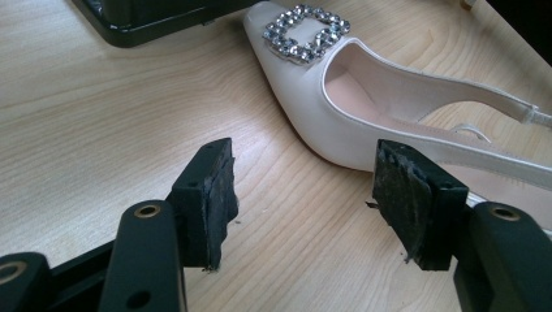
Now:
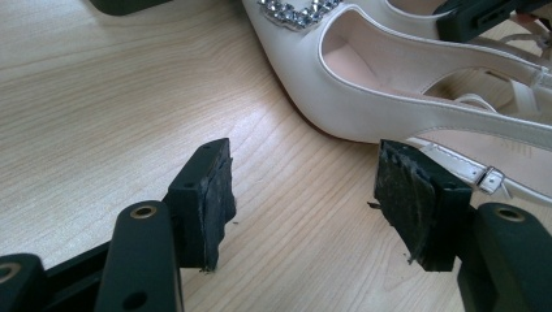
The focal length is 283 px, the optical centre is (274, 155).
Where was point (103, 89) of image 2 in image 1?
[112, 122]
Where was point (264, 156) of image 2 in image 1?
[269, 185]
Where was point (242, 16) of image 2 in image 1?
[245, 45]
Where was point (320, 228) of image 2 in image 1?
[324, 255]
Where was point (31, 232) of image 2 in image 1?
hidden
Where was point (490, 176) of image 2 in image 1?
hidden
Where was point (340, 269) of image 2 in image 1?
[344, 297]
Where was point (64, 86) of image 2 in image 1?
[75, 120]
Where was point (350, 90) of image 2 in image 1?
[352, 123]
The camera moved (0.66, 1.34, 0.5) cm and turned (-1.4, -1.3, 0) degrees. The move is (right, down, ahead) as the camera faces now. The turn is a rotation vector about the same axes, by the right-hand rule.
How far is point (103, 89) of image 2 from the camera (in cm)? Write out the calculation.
Same point in image 1: (112, 122)
Lens distortion: small
Without the rotation = (112, 122) rotated by (1.4, 1.3, 0) degrees = (120, 115)
Disparity in y = 115 - 89 = 26 px
Pixels from centre = 115 - 155 = -40 px
Depth = (focal length × move down - pixels from centre × move ahead) / disparity = (283 × 1.34 - (-40) × 0.5) / 26 = (379.22 - (-20)) / 26 = 399.22 / 26 = 15.4 cm
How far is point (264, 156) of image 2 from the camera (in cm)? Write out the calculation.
Same point in image 1: (269, 185)
Lens distortion: small
Without the rotation = (269, 185) rotated by (1.4, 1.3, 0) degrees = (275, 178)
Disparity in y = 178 - 156 = 22 px
Pixels from centre = 178 - 155 = 23 px
Depth = (focal length × move down - pixels from centre × move ahead) / disparity = (283 × 1.34 - 23 × 0.5) / 22 = (379.22 - 11.5) / 22 = 367.72 / 22 = 16.7 cm
